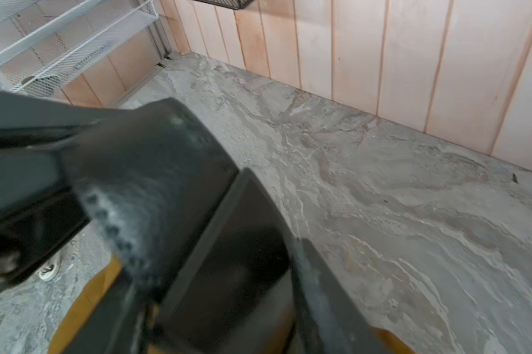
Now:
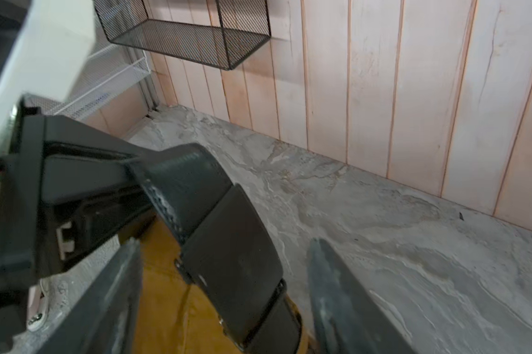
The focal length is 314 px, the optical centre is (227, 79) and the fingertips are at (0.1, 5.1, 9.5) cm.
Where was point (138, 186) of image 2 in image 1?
[72, 189]
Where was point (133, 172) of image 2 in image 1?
[64, 166]
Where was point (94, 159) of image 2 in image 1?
out of view
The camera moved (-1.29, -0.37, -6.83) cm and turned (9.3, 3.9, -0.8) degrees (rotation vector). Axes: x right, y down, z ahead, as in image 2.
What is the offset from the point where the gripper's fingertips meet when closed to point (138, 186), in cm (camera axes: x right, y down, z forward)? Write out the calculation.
Same point in image 1: (72, 189)
Lens distortion: small
Without the rotation = (72, 189) rotated by (-9.3, -3.9, 0.8) degrees = (29, 253)
Disparity in x = 29 − 138 = -109 px
Pixels from centre = 29 − 227 = -198 px
Depth = (focal length × move right − pixels from centre × move ahead) ÷ disparity = (314 × (-1.29) − (-198) × (-6.83)) ÷ (-109) = (-405.06 − 1352.34) ÷ (-109) = -1757.4 ÷ (-109) = 16.1 cm
Right of the camera ≈ -4.5 cm
Down from the camera ≈ 5.1 cm
From the fingertips = (right, down, depth) − fingertips = (-4.5, 5.1, 16.1) − (0.1, 5.1, 9.5) = (-4.6, 0.0, 6.6) cm
Between the fingers? no
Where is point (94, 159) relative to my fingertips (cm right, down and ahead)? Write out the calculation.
Same point in image 1: out of view, so can't triangulate
Depth ≈ 15.5 cm
Right of the camera ≈ -6.5 cm
Down from the camera ≈ 3.7 cm
From the fingertips = (right, down, depth) − fingertips = (-6.5, 3.7, 15.5) − (0.1, 5.1, 9.5) = (-6.6, -1.4, 6.0) cm
Between the fingers? no
